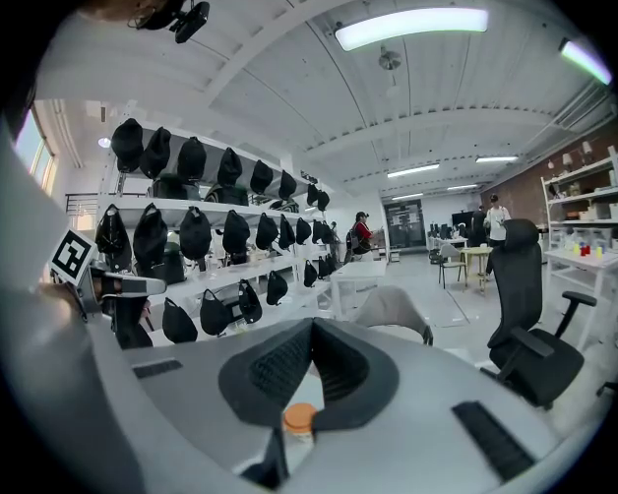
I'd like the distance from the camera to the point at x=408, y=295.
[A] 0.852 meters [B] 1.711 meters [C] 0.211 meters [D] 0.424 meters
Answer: [A] 0.852 meters
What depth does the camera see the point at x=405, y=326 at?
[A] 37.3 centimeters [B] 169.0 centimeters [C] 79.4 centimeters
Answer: [C] 79.4 centimeters
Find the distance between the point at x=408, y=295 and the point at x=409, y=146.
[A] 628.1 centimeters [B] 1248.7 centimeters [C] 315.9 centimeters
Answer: [C] 315.9 centimeters
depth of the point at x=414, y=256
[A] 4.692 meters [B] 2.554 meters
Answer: [A] 4.692 meters
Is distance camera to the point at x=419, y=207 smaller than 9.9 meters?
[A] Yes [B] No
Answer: [A] Yes
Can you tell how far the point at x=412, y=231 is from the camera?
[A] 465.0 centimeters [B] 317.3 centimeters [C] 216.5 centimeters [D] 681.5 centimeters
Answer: [A] 465.0 centimeters
